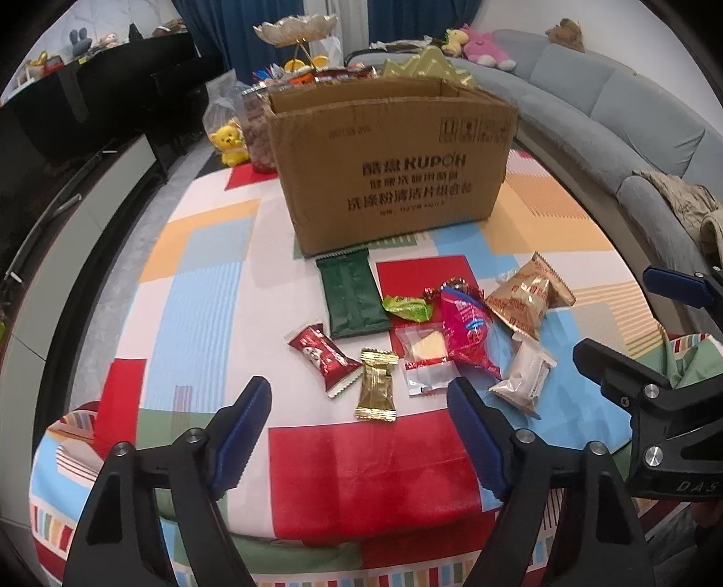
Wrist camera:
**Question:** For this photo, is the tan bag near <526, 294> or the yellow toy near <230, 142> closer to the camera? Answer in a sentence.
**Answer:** The nearer to the camera, of the tan bag near <526, 294> and the yellow toy near <230, 142>, is the tan bag.

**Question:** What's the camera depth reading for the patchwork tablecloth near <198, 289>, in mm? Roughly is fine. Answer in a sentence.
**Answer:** In camera coordinates, the patchwork tablecloth near <198, 289> has a depth of 275 mm.

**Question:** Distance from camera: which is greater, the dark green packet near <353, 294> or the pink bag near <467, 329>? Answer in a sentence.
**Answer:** Checking the dark green packet near <353, 294> against the pink bag near <467, 329>, the farther from the camera turns out to be the dark green packet.

